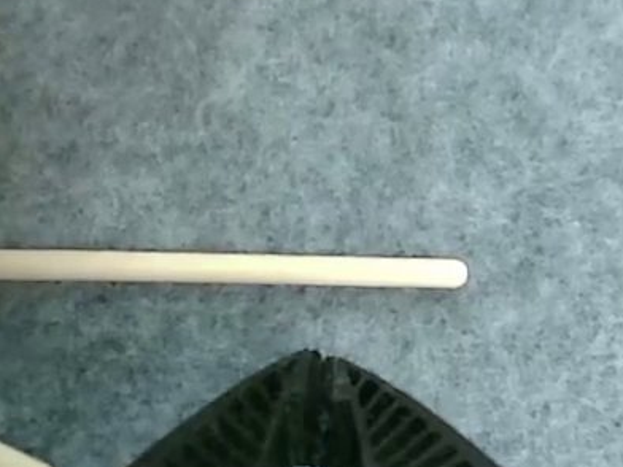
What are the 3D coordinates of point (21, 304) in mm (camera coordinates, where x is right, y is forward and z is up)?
(-55, 141, -13)

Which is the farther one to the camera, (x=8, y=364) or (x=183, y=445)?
(x=8, y=364)

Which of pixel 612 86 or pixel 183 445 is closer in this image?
pixel 183 445

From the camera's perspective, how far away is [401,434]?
0.333 feet

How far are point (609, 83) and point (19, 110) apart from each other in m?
0.120

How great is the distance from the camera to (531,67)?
0.147 m

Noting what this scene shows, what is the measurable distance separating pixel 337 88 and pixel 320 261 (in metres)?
0.036

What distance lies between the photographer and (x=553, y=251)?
0.141 meters

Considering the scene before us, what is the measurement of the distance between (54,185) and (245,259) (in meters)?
0.040

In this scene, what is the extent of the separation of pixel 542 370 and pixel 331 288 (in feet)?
0.146

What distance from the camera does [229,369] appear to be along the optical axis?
0.139 meters

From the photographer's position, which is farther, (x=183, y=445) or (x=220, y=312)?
(x=220, y=312)

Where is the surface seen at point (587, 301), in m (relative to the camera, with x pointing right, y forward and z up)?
(0.055, 0.139, -0.014)

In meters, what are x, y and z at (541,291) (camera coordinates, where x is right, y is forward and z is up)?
(0.046, 0.140, -0.012)

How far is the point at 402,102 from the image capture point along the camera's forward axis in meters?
0.147

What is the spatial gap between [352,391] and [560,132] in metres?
0.073

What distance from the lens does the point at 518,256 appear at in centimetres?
14.1

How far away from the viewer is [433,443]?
0.099 metres

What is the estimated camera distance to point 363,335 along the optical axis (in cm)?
13.9

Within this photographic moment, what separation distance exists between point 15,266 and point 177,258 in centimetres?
2.9

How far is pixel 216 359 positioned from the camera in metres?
0.139
